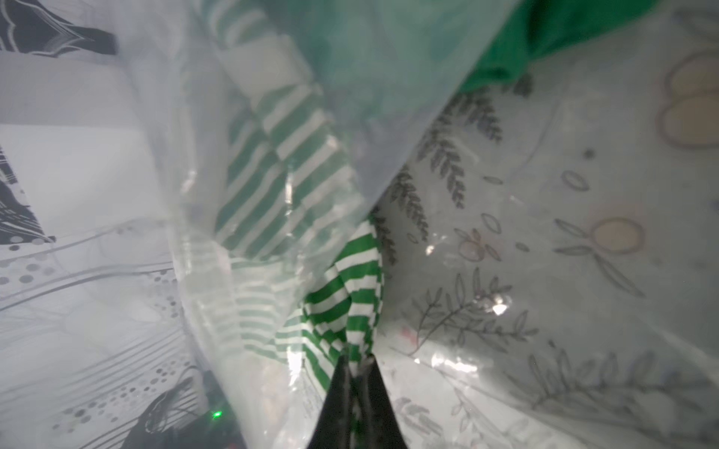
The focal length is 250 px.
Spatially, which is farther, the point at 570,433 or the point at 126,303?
the point at 126,303

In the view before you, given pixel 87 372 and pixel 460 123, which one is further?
pixel 87 372

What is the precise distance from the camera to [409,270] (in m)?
0.103

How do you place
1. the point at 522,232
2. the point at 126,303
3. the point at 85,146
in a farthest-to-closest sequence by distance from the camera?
the point at 126,303, the point at 85,146, the point at 522,232

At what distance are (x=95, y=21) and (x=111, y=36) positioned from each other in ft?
0.086

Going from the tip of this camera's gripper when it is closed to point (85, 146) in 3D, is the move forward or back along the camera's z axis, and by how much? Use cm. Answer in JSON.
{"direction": "forward", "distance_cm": 22.0}

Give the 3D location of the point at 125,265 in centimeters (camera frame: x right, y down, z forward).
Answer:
(-50.8, 8.4, 55.3)

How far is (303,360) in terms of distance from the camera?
0.130m

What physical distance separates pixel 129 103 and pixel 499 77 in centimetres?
47.8

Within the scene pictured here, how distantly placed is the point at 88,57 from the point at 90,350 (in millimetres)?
551

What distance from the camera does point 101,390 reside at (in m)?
0.567

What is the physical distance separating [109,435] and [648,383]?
0.950 m

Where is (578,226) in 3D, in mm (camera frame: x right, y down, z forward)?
(56, 0, 63)

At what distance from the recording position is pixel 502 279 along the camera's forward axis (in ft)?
0.258

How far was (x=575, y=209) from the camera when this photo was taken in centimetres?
6.3

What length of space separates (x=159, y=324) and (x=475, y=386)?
30.46 inches

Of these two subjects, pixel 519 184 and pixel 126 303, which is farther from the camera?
pixel 126 303

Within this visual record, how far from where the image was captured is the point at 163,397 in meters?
0.663

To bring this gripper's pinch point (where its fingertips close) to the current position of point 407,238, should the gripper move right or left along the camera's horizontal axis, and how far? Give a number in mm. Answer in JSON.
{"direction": "right", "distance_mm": 20}

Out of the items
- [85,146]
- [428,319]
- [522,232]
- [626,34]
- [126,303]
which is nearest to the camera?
[626,34]

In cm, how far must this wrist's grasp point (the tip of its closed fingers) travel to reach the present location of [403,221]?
5.5

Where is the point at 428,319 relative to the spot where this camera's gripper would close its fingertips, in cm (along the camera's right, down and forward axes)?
(2.9, -1.5, 0.6)

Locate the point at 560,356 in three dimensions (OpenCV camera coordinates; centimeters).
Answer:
(5.8, 3.5, 7.2)

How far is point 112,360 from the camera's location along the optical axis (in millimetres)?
570

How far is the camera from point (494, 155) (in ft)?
0.239

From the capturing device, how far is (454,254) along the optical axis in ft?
0.289
